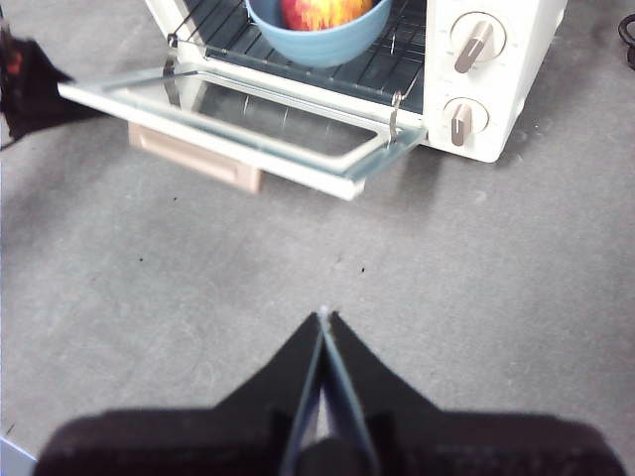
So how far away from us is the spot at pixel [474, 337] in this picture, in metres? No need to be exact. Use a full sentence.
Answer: The camera sees the spot at pixel [474, 337] at a depth of 0.36 metres.
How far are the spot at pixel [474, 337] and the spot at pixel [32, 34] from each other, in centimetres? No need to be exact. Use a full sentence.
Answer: A string stretched from the spot at pixel [474, 337] to the spot at pixel [32, 34] would measure 74 centimetres.
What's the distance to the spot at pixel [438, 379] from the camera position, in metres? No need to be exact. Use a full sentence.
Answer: From the viewpoint of this photo, the spot at pixel [438, 379] is 0.35 metres away.
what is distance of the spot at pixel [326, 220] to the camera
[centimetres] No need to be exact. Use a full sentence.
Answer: Looking through the camera, the spot at pixel [326, 220] is about 43 centimetres away.
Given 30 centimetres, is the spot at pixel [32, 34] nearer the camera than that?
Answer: No
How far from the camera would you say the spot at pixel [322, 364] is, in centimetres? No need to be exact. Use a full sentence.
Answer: The estimated depth of the spot at pixel [322, 364] from the camera is 11 centimetres.
